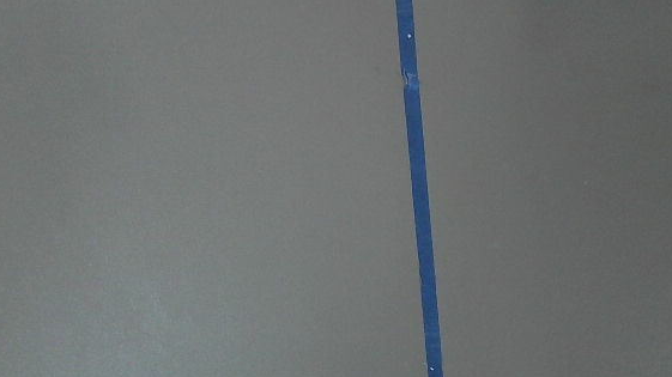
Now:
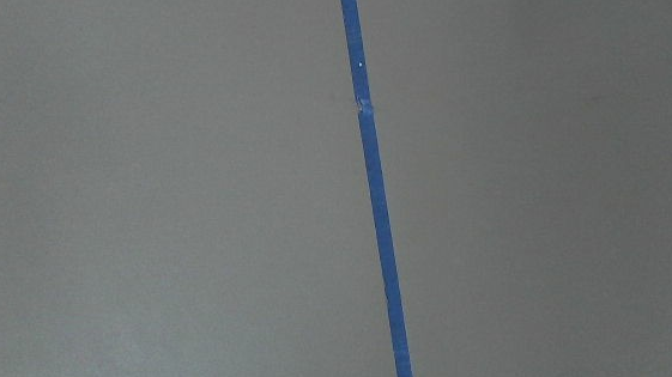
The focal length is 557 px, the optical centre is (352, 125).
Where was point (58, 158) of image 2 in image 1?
[90, 116]
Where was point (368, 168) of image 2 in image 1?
[410, 145]
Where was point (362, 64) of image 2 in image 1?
[411, 35]
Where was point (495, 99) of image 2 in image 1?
[549, 81]
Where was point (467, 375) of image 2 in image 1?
[498, 361]
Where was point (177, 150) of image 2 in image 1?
[214, 114]
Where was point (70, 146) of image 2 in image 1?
[103, 104]
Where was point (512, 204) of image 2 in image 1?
[558, 191]
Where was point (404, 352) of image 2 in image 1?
[435, 334]
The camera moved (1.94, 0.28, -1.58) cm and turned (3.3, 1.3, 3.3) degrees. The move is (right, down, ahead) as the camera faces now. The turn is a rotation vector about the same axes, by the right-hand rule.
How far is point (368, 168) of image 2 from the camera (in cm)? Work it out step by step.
In image 1: (410, 145)
Lens distortion: small
With the camera's turn undone = (410, 145) rotated by (-3.3, -1.3, -3.3) degrees = (399, 174)
Shift in x = 399 - 368 = 31 px
Pixels from centre = 399 - 352 = 47 px
Depth = (focal length * move right - pixels from centre * move ahead) / shift = (557 * 1.94 - 47 * (-1.58)) / 31 = (1080.58 - (-74.26)) / 31 = 1154.84 / 31 = 37.3 cm
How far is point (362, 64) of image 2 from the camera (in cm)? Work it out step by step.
In image 1: (411, 35)
Lens distortion: small
With the camera's turn undone = (411, 35) rotated by (-3.3, -1.3, -3.3) degrees = (394, 65)
Shift in x = 394 - 362 = 32 px
Pixels from centre = 394 - 352 = 42 px
Depth = (focal length * move right - pixels from centre * move ahead) / shift = (557 * 1.94 - 42 * (-1.58)) / 32 = (1080.58 - (-66.36)) / 32 = 1146.94 / 32 = 35.8 cm
